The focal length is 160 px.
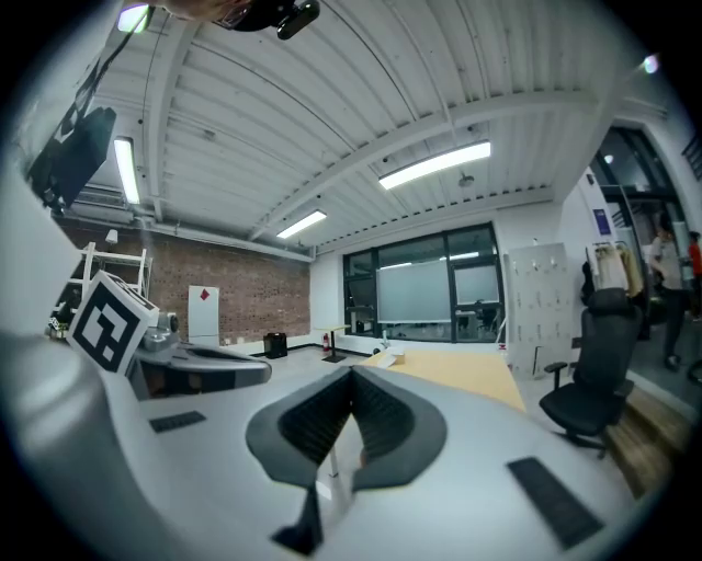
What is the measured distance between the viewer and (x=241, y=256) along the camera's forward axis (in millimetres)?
3284

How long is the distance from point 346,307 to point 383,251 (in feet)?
5.59

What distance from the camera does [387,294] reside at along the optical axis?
12.048ft

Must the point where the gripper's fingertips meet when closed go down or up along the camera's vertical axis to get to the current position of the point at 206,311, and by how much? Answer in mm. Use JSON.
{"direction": "down", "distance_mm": 398}

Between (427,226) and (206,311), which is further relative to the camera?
(427,226)

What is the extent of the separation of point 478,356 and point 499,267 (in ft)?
7.39

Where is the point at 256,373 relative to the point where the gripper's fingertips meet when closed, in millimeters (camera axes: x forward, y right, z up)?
(38, -93, -39)

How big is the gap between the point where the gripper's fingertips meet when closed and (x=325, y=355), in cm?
393.2

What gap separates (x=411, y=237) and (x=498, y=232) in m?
1.69

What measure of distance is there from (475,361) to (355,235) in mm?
3417

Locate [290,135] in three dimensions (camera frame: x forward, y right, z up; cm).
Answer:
(127.7, -63.7, 151.5)

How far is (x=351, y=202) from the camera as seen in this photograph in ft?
8.45

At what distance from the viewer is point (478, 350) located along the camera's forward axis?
2.31 m

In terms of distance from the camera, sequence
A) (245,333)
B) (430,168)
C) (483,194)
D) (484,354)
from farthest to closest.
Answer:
(245,333), (483,194), (430,168), (484,354)

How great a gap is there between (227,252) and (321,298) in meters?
2.55

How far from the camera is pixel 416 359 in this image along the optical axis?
1138mm

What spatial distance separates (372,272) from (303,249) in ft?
6.93

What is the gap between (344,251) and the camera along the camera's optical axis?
4217 millimetres

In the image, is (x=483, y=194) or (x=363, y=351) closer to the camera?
(x=483, y=194)

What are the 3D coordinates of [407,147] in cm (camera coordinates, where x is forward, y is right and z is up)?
(147.8, 60.7, 152.8)

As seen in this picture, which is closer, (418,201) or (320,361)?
(418,201)

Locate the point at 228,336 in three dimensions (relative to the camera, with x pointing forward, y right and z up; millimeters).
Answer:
(2887, -2590, -1098)

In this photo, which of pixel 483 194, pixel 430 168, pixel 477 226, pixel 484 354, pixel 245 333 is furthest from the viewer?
pixel 245 333

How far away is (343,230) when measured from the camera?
12.066 ft

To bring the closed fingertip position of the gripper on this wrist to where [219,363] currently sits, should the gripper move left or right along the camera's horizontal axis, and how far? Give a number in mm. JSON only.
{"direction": "left", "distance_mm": 121}

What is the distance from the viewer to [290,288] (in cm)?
423.9

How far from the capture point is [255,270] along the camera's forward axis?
3.52 meters
